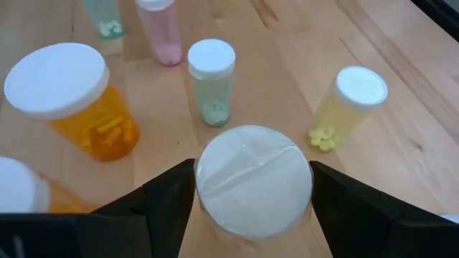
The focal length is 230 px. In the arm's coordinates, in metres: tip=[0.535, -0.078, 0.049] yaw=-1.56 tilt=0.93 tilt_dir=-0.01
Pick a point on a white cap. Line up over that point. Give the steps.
White cap: at (56, 82)
Going straight down, the gripper lands at: (252, 172)
Gap right in the picture ≈ -0.098 m
Gap up in the picture ≈ 0.039 m
Picture right, in the arm's axes = (cos(yaw), sin(yaw)) = (cos(-1.56), sin(-1.56)) = (0.011, -1.000)
Picture up, in the arm's axes = (-sin(yaw), cos(yaw)) = (1.000, 0.011)
Move = gap right × picture right + gap up × picture up = -0.098 × (0.011, -1.000) + 0.039 × (1.000, 0.011) = (0.038, 0.098) m
Target = tip + move = (0.535, -0.078) + (0.038, 0.098) = (0.573, 0.020) m
Length of the move = √(0.038² + 0.098²) = 0.105 m
Lined up to begin with (within 0.02 m)? 0.105 ≥ 0.02, so no
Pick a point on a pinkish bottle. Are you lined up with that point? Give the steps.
Pinkish bottle: at (156, 10)
Going straight down, the gripper lands at: (252, 172)
Gap right in the picture ≈ -0.062 m
Gap up in the picture ≈ 0.115 m
Picture right, in the arm's axes = (cos(yaw), sin(yaw)) = (cos(-1.56), sin(-1.56)) = (0.011, -1.000)
Picture up, in the arm's axes = (-sin(yaw), cos(yaw)) = (1.000, 0.011)
Move = gap right × picture right + gap up × picture up = -0.062 × (0.011, -1.000) + 0.115 × (1.000, 0.011) = (0.114, 0.063) m
Target = tip + move = (0.535, -0.078) + (0.114, 0.063) = (0.649, -0.015) m
Length of the move = √(0.114² + 0.063²) = 0.130 m
Lined up (within 0.02 m)? 0.130 ≥ 0.02, so no
